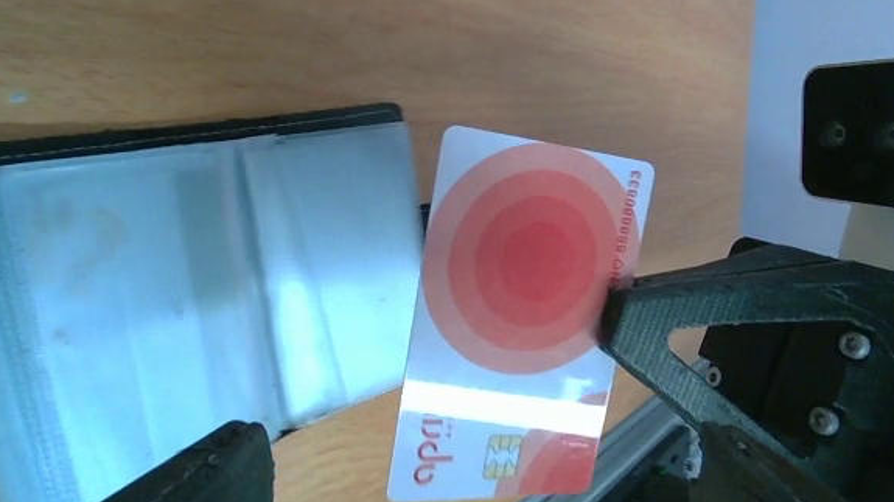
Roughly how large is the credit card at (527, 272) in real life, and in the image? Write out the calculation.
True span: about 8.4 cm
Edge pixels: (489, 498), (550, 144)
Span in pixels = sqrt((550 - 489)^2 + (498 - 144)^2) = 359 px
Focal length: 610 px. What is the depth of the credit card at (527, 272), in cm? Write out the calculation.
Depth = focal length * true span / span in pixels = 610 * 8.4 / 359 = 14.3 cm
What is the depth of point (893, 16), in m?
0.59
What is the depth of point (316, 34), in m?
0.20
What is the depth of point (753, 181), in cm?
67.1
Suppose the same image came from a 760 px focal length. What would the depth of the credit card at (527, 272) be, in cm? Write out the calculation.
Depth = focal length * true span / span in pixels = 760 * 8.4 / 359 = 17.8 cm
